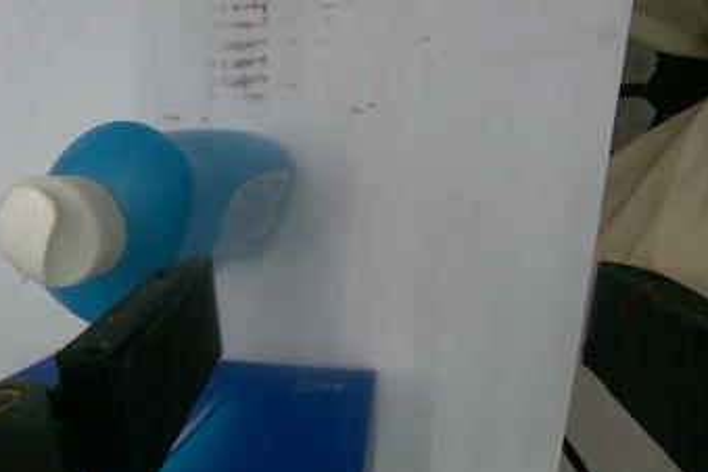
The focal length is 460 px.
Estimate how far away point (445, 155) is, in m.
0.303
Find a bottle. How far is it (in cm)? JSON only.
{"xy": [151, 199], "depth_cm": 14.9}
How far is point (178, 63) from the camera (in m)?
0.304
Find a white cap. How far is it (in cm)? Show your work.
Pixel: (57, 232)
Opposite edges: (59, 176), (59, 285)
Apparent span = 285 - 176 = 109 px
Physical span: about 3.1 cm
Distance from the camera = focal length * physical span / apparent span = 460 * 3.1 / 109 = 13.1 cm
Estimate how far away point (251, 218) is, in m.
0.248
